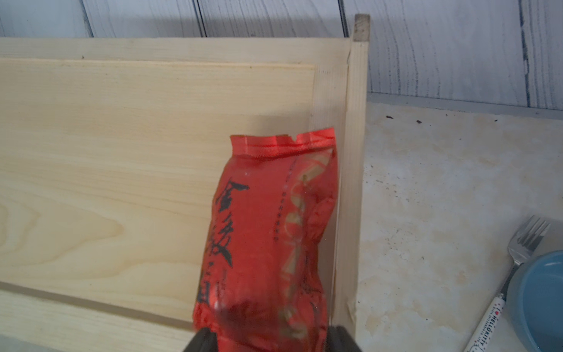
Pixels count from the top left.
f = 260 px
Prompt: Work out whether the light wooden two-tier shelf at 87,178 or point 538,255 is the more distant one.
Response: point 538,255

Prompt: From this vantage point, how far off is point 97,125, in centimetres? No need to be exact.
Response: 17 centimetres

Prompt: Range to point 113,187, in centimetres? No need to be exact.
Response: 16 centimetres

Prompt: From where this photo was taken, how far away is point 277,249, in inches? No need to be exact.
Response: 4 inches

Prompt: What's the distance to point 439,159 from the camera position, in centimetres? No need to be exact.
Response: 35 centimetres

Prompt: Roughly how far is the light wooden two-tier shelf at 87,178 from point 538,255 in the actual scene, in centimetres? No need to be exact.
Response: 41 centimetres

